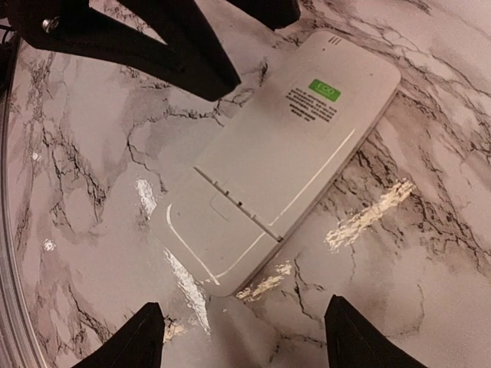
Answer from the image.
How far apart are the fingertips and the green label (inches)? Roughly is fine.
approx. 4 inches
